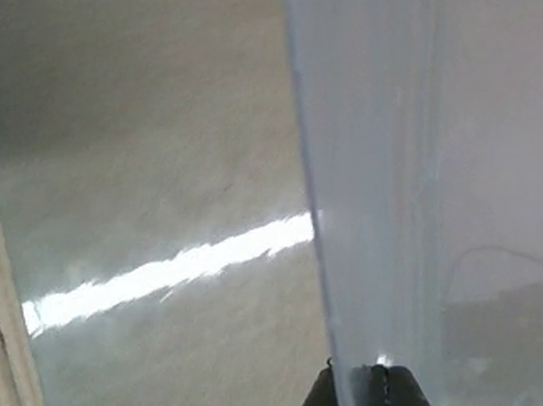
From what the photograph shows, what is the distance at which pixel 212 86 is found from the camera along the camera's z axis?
0.118m

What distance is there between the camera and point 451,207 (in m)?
0.168

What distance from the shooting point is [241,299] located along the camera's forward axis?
14.2cm

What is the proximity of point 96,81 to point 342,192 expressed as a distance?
5.9 cm

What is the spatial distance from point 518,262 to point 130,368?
124 mm

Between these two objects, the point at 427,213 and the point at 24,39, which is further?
the point at 427,213

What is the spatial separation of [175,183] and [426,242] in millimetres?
75

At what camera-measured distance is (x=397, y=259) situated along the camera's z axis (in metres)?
0.163

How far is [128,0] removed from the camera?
104mm

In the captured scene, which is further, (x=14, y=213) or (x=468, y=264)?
(x=468, y=264)

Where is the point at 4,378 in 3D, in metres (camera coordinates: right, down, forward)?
(-0.045, 0.030, 0.119)

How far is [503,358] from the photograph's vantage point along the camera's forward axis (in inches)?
8.69

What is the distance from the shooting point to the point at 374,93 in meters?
0.137

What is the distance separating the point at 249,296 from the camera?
0.143 metres

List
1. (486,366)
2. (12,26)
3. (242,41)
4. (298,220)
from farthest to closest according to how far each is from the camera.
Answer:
(486,366) → (298,220) → (242,41) → (12,26)

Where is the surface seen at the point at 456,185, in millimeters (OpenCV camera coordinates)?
(48, -5, 166)

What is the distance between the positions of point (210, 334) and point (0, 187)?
55 millimetres
